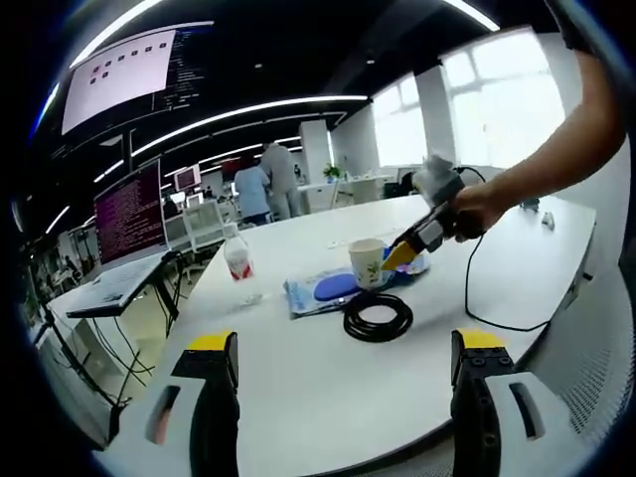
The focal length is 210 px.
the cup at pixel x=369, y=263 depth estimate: 380 millimeters.
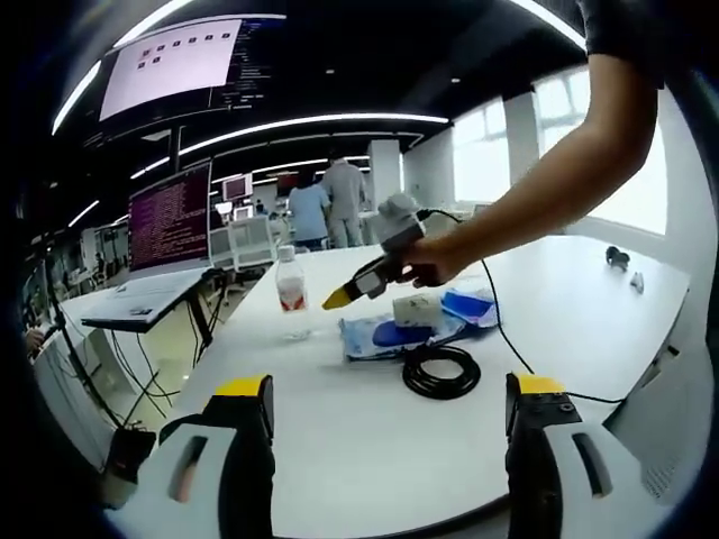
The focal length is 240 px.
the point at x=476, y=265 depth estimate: 828 millimeters.
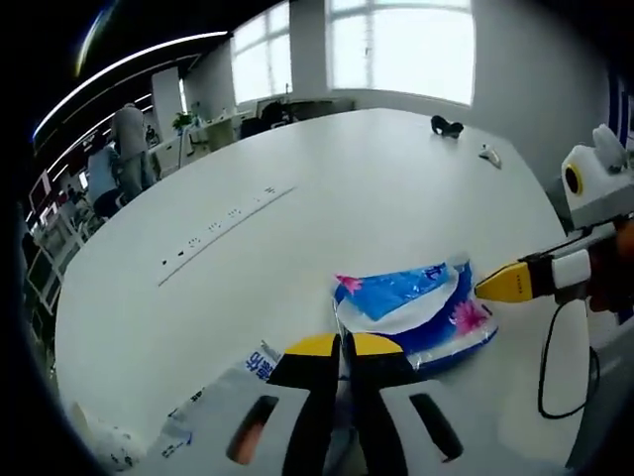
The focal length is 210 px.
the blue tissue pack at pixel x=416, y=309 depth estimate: 127 millimeters.
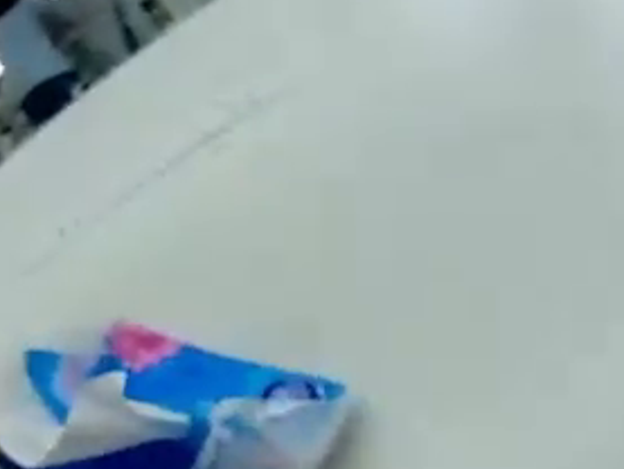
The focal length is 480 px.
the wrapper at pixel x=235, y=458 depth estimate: 120 millimeters.
